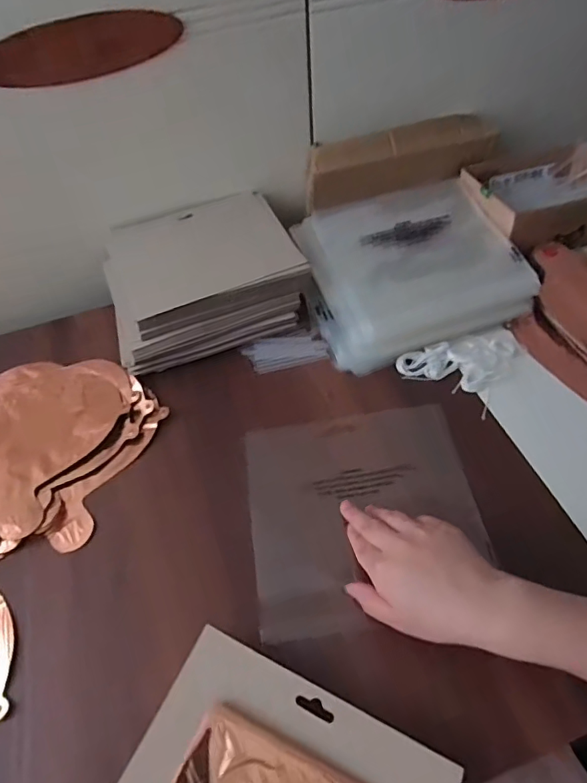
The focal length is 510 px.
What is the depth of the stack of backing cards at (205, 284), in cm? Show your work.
Edges: (115, 316), (306, 261)
Real span: about 23.2 cm
Span in the image = sqrt((306 - 115)^2 + (316 - 261)^2) = 199 px
Depth = focal length * real span / span in the image = 510 * 23.2 / 199 = 59.5 cm
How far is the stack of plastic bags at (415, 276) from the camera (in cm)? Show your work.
Edges: (320, 331), (523, 255)
Real span: about 25.4 cm
Span in the image = sqrt((523 - 320)^2 + (331 - 255)^2) = 217 px
Depth = focal length * real span / span in the image = 510 * 25.4 / 217 = 59.7 cm
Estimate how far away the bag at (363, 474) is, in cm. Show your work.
Edges: (251, 540), (476, 505)
Real span: about 20.3 cm
Span in the image = sqrt((476 - 251)^2 + (540 - 505)^2) = 228 px
Depth = focal length * real span / span in the image = 510 * 20.3 / 228 = 45.4 cm
